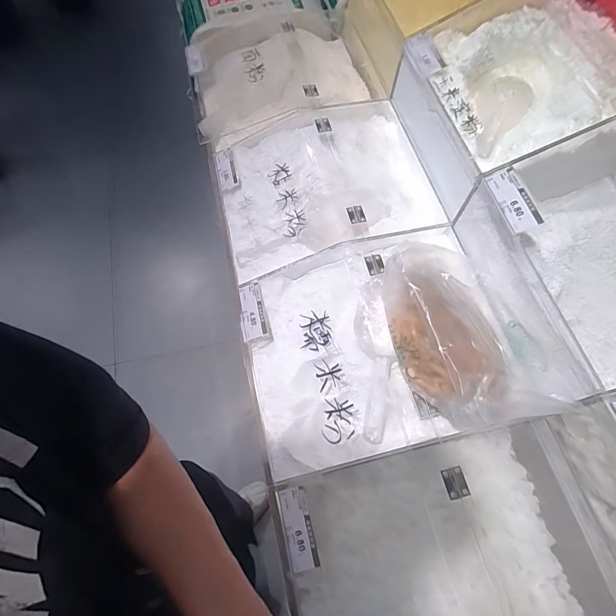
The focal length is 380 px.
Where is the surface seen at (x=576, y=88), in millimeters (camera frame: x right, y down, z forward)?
(437, -357, 621)

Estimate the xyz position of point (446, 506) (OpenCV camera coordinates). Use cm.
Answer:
(20.8, 29.9, 57.5)

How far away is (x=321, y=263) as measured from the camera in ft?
2.227

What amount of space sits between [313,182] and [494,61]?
0.411 meters

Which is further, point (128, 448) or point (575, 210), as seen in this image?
point (575, 210)

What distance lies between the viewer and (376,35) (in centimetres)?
85.2

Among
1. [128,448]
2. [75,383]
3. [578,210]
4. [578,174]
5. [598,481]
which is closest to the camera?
[75,383]

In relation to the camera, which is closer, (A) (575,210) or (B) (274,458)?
(B) (274,458)

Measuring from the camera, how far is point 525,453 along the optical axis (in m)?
0.601

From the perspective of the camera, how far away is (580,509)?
50.5 cm

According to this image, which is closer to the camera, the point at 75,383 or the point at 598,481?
the point at 75,383

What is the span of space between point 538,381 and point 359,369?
24.9cm

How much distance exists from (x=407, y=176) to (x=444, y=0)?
17.68 inches

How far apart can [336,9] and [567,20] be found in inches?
22.44

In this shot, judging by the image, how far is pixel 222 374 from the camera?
1.445 meters

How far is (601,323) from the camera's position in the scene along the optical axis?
1.895 feet

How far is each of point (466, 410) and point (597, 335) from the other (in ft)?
0.888

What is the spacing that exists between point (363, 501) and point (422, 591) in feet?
0.483

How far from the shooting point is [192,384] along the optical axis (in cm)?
142.2

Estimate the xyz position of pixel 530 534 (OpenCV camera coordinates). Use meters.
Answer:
(0.332, 0.337, 0.567)

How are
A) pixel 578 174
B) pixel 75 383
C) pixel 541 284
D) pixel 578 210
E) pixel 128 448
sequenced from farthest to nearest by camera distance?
pixel 578 174 > pixel 578 210 > pixel 541 284 > pixel 128 448 > pixel 75 383

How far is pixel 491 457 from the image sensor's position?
0.598 meters

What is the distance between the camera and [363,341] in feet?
1.928
